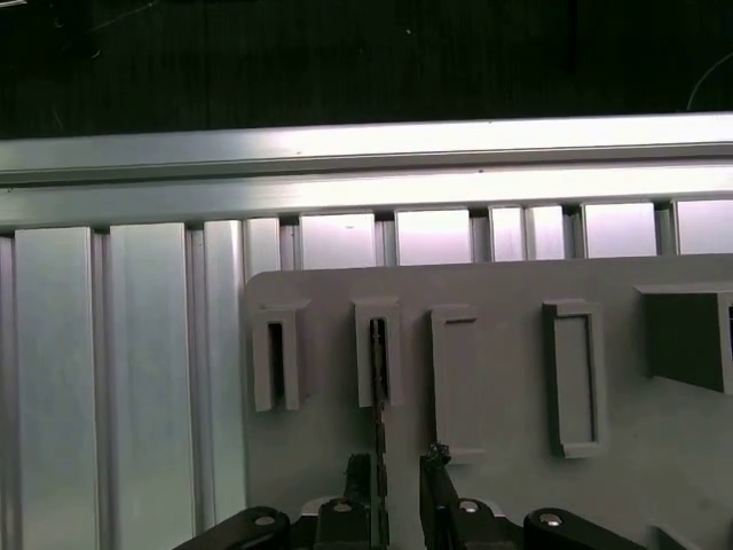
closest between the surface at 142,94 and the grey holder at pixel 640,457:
grey holder at pixel 640,457
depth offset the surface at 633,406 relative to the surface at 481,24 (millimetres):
-834
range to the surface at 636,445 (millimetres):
182
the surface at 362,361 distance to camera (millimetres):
165
